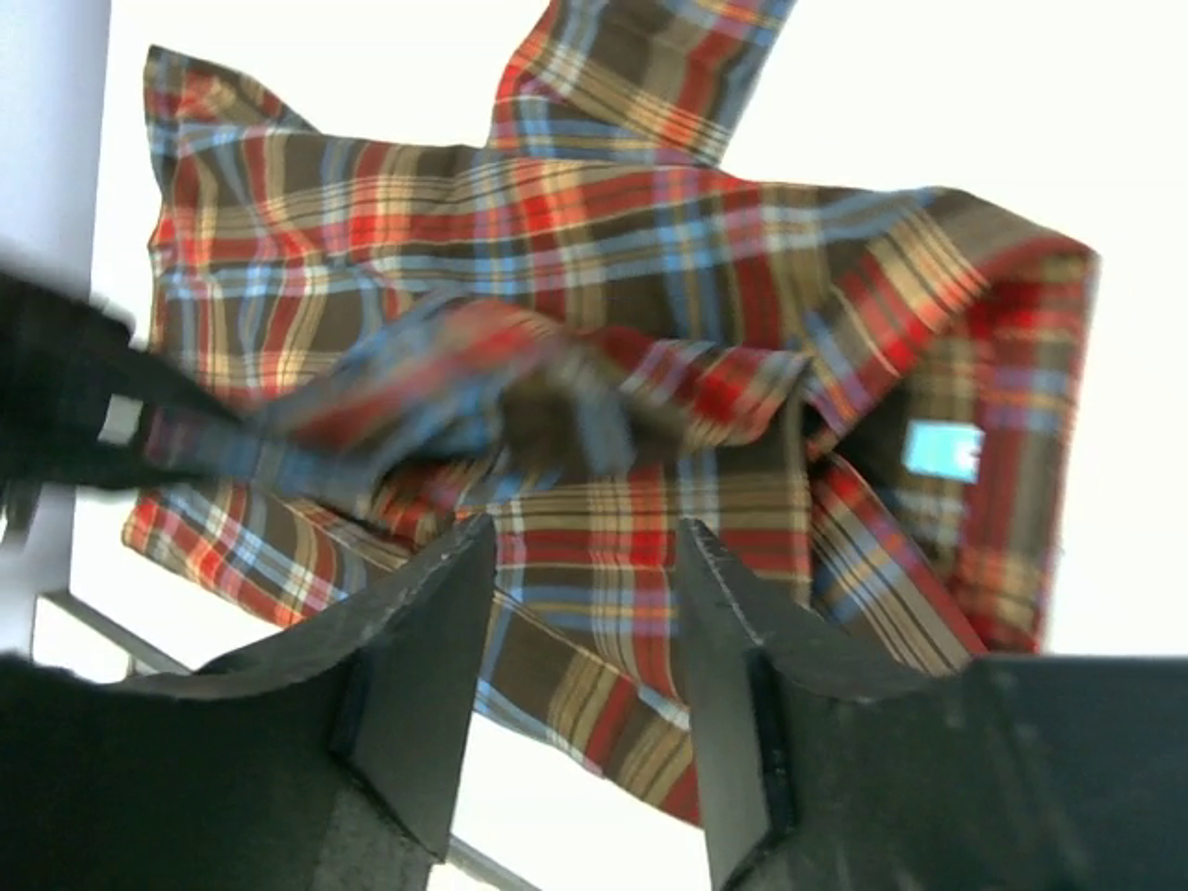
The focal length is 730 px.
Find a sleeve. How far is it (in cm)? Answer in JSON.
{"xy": [628, 82], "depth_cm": 36.6}
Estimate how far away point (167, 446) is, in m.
0.19
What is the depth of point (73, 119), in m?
0.71
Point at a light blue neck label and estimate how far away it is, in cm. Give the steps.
Pixel: (938, 450)
Edges: (907, 444), (978, 455)
Span in the image = √((978 - 907)² + (455 - 444)²) = 72 px
Real span ≈ 2.6 cm
Distance = focal length · real span / span in the image = 730 · 2.6 / 72 = 26.4 cm
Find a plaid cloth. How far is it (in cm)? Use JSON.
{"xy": [925, 305], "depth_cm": 26.1}
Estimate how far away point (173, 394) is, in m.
0.19
